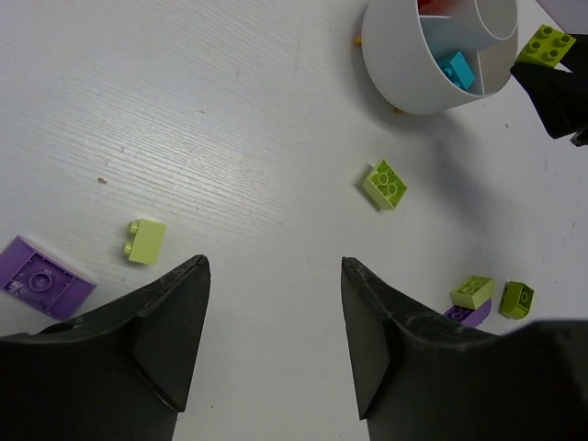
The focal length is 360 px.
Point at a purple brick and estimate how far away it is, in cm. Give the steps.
Pixel: (31, 276)
Edge pixels: (26, 303), (54, 261)
Size in the image = √((54 − 26)² + (303 − 261)²) = 50 px
True size ≈ 3.3 cm
Depth = focal length × true size ÷ size in the image = 360 × 3.3 ÷ 50 = 23.8 cm
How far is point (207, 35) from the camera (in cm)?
31.7
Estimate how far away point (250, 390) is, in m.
0.33
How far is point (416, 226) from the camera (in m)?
0.43
